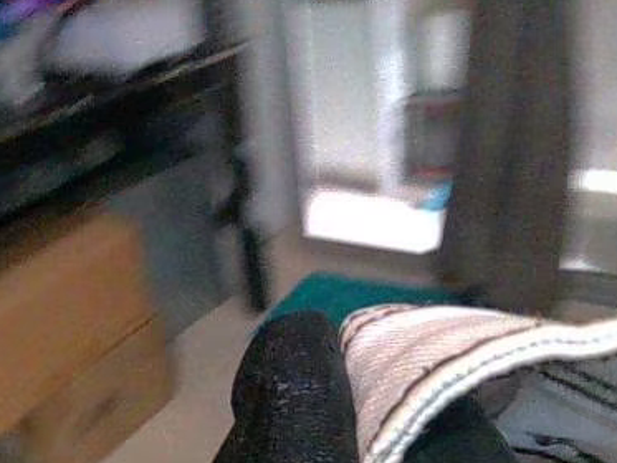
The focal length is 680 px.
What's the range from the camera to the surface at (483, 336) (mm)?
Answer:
70 millimeters.
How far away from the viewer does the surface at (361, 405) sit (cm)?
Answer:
6.9 centimeters.
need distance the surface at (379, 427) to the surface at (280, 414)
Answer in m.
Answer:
0.010 meters.
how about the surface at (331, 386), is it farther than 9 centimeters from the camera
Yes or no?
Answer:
No.
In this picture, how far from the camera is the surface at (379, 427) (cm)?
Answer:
6.3 centimeters.
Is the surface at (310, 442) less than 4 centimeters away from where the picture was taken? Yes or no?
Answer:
No.
